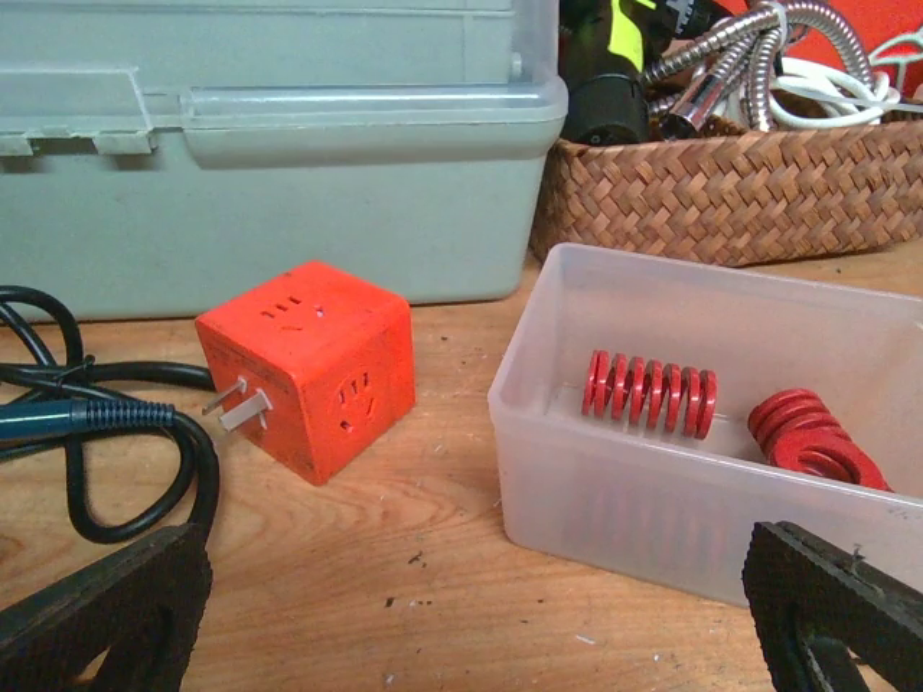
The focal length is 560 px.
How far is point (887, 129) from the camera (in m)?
0.319
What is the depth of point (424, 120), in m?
0.243
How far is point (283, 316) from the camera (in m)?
0.211
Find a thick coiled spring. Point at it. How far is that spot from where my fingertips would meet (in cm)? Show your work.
Where the fingertips would meet: at (475, 550), depth ≈ 9.5 cm
Thick coiled spring: at (678, 395), depth ≈ 22.5 cm
Ahead = object depth - fingertip depth = 22.5 - 9.5 = 13.0 cm
Right of the fingertips ≈ 8.2 cm
Down from the fingertips ≈ -1.6 cm
Straight-line distance = √(ahead² + right² + down²) = √(13.0² + 8.2² + (-1.6)²) = 15.5 cm
